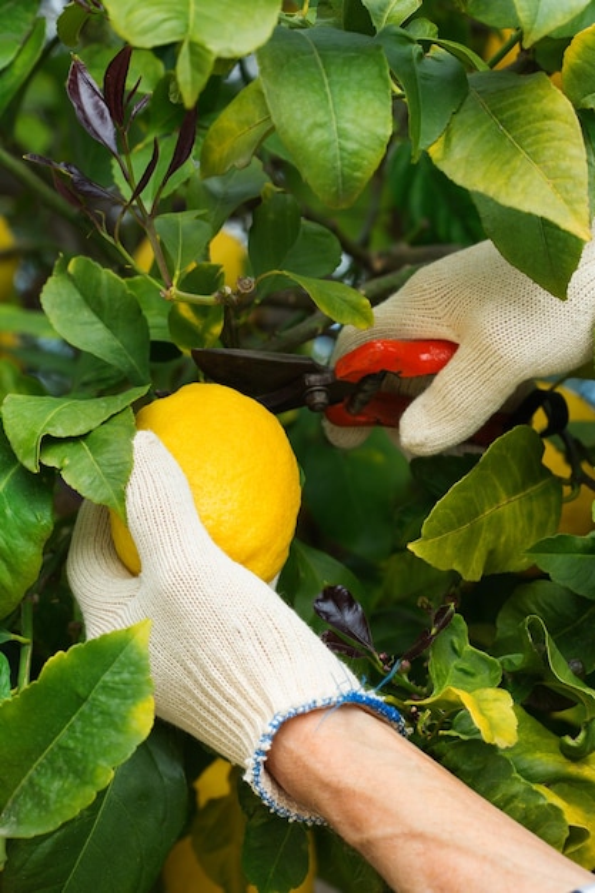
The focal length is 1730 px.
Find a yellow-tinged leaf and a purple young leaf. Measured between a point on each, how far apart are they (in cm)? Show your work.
Yellow-tinged leaf: at (520, 149), depth ~ 74.0 cm
Purple young leaf: at (90, 106), depth ~ 78.4 cm
Gap across the image ~ 19.1 cm
Depth gap = 78.4 - 74.0 = 4.4 cm
Distance = sqrt(gap across the image**2 + depth gap**2) = sqrt(19.1**2 + 4.4**2) = 19.6 cm
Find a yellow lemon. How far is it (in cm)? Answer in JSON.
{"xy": [227, 474], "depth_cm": 80.1}
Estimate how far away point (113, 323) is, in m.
0.860
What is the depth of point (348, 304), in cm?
81.3
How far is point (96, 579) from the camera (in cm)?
83.9
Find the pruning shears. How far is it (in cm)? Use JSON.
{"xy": [348, 381], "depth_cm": 88.2}
